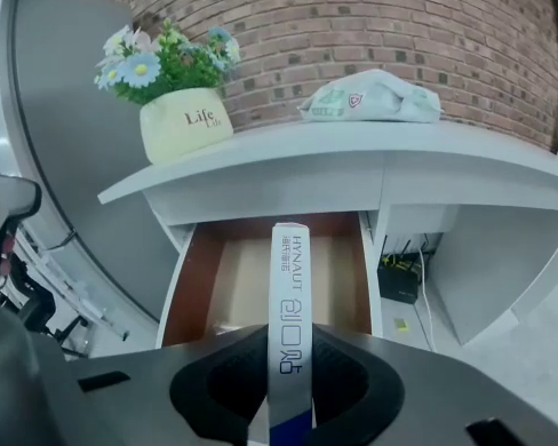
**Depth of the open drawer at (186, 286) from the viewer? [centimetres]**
That's 26.7 centimetres.

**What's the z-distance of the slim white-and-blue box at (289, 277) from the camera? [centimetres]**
The depth is 9.9 centimetres.

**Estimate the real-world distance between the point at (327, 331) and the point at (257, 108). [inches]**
I'd say 28.3 inches.

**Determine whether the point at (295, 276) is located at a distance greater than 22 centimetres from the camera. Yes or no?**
No

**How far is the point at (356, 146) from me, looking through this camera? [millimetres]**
About 91 millimetres.

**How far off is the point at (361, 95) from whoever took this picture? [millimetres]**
Estimated at 155 millimetres.

